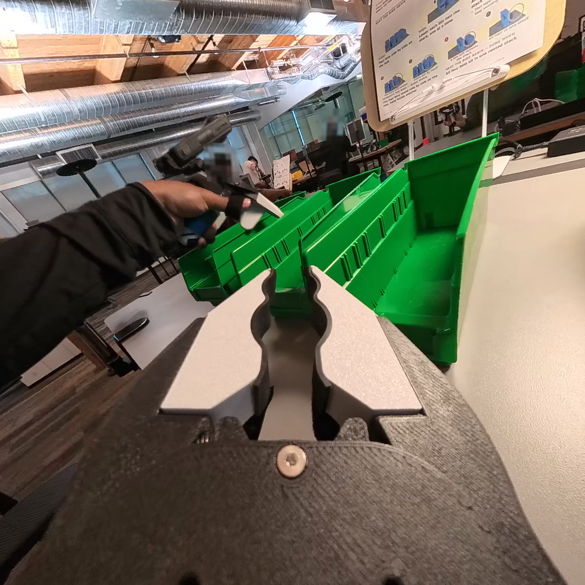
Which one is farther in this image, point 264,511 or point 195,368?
point 195,368

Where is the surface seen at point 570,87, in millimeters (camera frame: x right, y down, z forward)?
(1407, -1038, 1241)

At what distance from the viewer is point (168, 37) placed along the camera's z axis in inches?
111.07

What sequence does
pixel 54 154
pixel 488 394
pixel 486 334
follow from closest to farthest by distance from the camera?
pixel 488 394 → pixel 486 334 → pixel 54 154

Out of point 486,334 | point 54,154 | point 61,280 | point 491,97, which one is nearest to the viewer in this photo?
point 486,334

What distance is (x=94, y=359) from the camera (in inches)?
98.74

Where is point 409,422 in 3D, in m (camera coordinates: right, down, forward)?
(0.030, 0.033, 0.062)

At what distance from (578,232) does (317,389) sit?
33.6cm

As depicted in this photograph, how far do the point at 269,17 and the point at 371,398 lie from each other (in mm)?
4565

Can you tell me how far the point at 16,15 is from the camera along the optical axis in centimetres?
172.9

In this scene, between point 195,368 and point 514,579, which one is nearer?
point 514,579

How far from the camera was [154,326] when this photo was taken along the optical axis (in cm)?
48.5

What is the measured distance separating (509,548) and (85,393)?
310.9 cm

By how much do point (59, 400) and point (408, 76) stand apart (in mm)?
3444

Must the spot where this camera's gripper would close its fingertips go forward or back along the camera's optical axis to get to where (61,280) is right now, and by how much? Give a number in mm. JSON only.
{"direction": "forward", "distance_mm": 151}

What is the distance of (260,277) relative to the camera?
0.396 ft

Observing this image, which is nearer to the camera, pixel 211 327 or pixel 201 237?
pixel 211 327

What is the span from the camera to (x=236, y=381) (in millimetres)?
71

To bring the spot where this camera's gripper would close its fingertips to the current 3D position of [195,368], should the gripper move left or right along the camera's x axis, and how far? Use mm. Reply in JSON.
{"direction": "left", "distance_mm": 28}

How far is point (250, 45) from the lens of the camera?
4.67 metres

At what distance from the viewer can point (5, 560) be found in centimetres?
27.6

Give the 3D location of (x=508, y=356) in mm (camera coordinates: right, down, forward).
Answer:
(147, 44, 167)

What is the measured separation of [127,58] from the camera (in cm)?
355.2

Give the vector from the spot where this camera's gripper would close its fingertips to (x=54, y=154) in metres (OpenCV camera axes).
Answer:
(-4.804, -2.765, 4.807)

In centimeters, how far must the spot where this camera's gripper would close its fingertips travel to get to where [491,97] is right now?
255.1

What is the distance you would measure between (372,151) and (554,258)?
4.76m

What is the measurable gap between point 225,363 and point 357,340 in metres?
0.04
